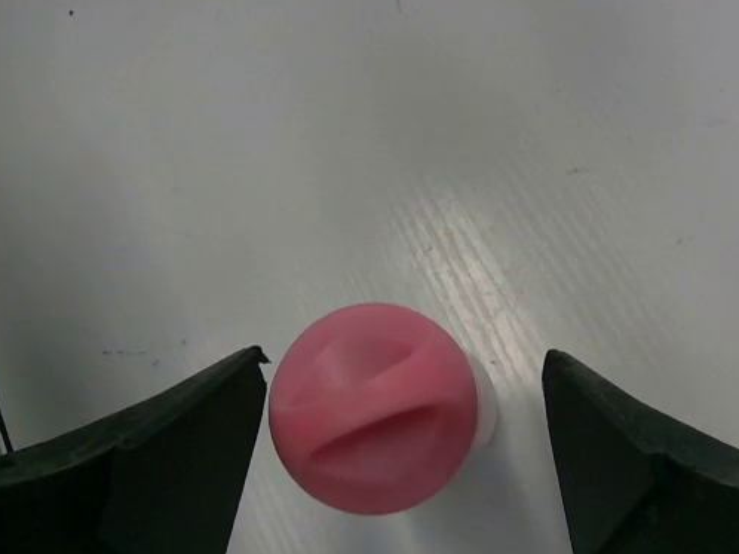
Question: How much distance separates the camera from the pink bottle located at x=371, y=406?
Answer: 4.0 in

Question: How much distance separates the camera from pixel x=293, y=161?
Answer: 10.4 in

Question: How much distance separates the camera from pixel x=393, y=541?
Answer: 8.6 in

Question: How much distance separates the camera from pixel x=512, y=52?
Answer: 10.0 in

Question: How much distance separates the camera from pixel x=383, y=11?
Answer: 10.7 in

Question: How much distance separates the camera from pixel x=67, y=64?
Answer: 12.0 in

